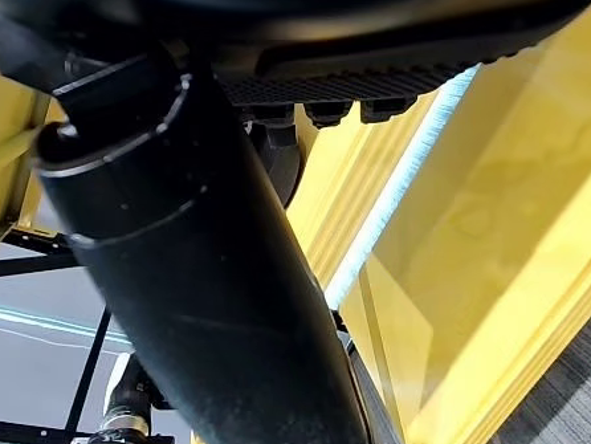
Q: What's the range from the camera to pixel (359,70)? Answer in m. Just the number.
A: 0.074
Q: In the actual world, pixel (472,341) is how far from pixel (359,70)? Answer in m. Just the number.
A: 0.659
Q: Tell me how far into the scene pixel (114,403) sits, measured from the camera. Answer in m. Just the number.
A: 0.455
Q: Does pixel (509,74) lie farther from the camera than pixel (151,233)? (yes/no)
A: yes
Q: Quick one: depth of pixel (370,440)? Answer in m. Just the number.
A: 0.103
Q: So how far is pixel (370,440) from pixel (151,233)? Answer in m. Just the number.
A: 0.078
Q: Estimate how far pixel (509,74) lies from pixel (114,403) in the physical scene. Answer in m. Just the number.
A: 0.792
Q: Quick one: depth of pixel (472,341)? Answer in m. Just the number.
A: 0.641
